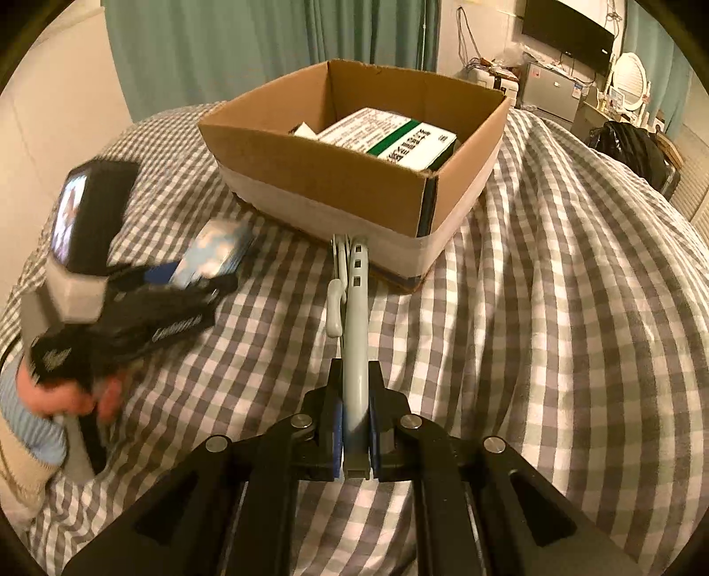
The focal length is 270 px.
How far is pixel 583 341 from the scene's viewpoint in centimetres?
11.3

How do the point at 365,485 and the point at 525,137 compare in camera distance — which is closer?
the point at 365,485

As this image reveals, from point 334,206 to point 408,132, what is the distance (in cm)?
6.9

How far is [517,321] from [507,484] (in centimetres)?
13.0

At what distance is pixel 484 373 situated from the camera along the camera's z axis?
0.144 m

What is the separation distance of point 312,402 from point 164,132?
0.590m

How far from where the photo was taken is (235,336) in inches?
7.32

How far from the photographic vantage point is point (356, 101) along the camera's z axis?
259mm

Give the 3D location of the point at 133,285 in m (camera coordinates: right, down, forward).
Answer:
(-0.172, -0.009, 0.160)

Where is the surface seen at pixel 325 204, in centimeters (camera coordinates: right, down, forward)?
(-1.7, -5.6, 15.9)

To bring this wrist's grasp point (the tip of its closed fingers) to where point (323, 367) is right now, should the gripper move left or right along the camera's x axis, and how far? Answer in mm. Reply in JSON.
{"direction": "left", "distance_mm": 21}

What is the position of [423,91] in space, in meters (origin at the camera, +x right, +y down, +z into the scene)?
(0.068, -0.202, 0.207)

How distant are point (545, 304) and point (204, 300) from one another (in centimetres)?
20.0

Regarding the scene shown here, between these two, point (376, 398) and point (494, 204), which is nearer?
point (376, 398)

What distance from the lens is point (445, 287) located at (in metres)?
0.189

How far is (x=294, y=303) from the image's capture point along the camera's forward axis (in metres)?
0.200

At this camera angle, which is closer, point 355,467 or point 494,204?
point 355,467

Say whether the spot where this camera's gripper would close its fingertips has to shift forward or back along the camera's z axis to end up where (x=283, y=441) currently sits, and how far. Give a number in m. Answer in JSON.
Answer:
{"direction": "back", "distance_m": 0.062}

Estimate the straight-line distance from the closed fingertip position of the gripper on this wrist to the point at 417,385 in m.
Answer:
0.047

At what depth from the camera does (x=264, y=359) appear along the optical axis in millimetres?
176

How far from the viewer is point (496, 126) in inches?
6.14

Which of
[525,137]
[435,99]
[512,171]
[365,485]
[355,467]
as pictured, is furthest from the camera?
[525,137]

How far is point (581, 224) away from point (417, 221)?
152 millimetres

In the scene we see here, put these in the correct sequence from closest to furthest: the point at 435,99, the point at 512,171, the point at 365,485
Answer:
the point at 365,485
the point at 435,99
the point at 512,171

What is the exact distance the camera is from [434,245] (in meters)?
0.161

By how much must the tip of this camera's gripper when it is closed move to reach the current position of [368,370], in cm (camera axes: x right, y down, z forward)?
(0.4, -0.9, -2.7)

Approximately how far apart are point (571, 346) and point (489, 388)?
5.5cm
